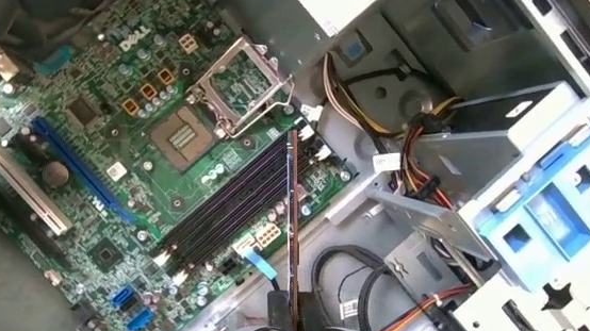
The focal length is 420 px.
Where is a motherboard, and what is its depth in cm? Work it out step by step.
Location: (129, 167)
Edge pixels: (31, 259), (267, 59)
Apparent size = sqrt((267 - 31)**2 + (259 - 59)**2) = 309 px
True size ~ 24.8 cm
Depth = focal length * true size / apparent size = 420 * 24.8 / 309 = 33.7 cm
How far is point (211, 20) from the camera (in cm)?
33.7
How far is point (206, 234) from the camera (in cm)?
34.1
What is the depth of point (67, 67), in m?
0.333
